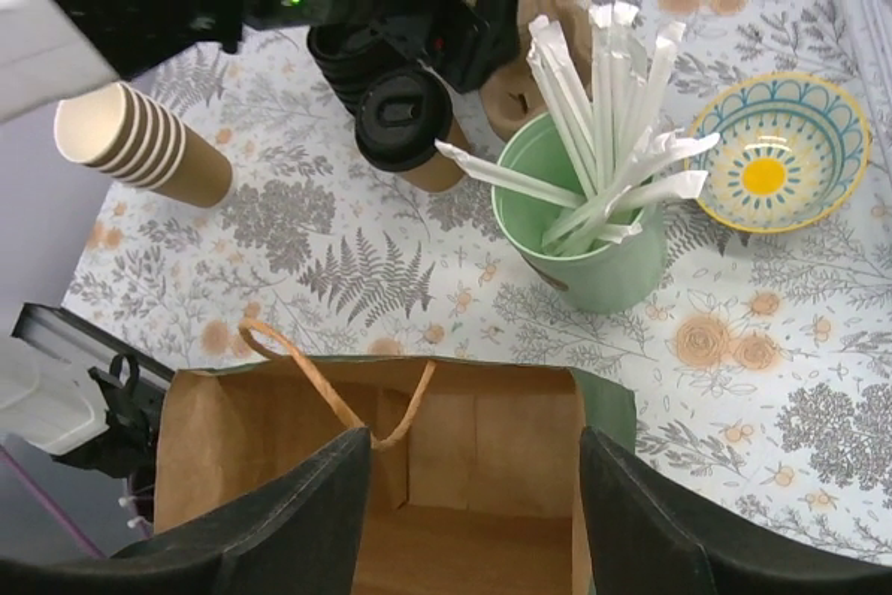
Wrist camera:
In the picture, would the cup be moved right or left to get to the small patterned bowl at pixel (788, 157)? right
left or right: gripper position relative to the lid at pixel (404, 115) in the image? right
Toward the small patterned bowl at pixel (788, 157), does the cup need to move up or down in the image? up
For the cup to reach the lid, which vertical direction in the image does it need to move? up
